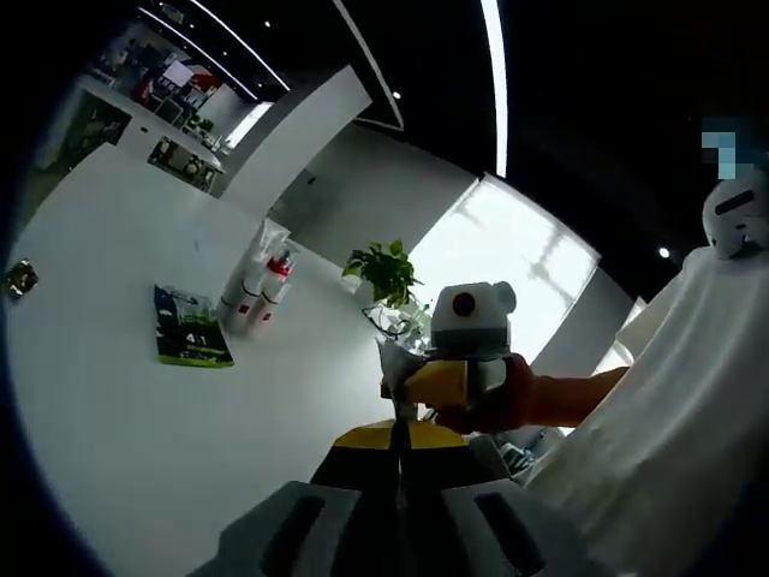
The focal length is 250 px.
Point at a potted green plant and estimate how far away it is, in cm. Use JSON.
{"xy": [386, 267], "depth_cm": 120.8}
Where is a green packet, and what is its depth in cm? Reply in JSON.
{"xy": [190, 339], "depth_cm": 25.0}
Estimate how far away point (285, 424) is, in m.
0.28
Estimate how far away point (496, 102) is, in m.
1.39
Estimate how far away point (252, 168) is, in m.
2.02
